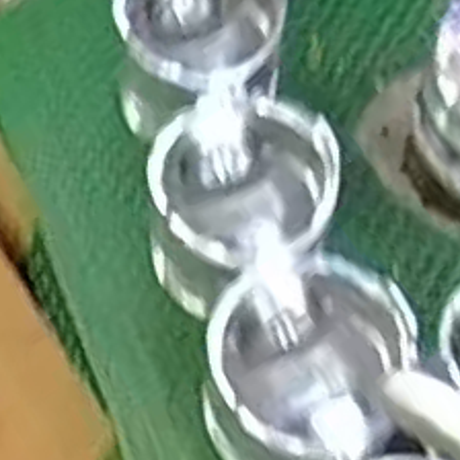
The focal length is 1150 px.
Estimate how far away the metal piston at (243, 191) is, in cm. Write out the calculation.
Opposite edges: (204, 95), (204, 320)
Physical span ≈ 11.5 cm
Span in pixels = 320 - 95 = 225 px
Distance = focal length · physical span / span in pixels = 1150 · 11.5 / 225 = 58.8 cm
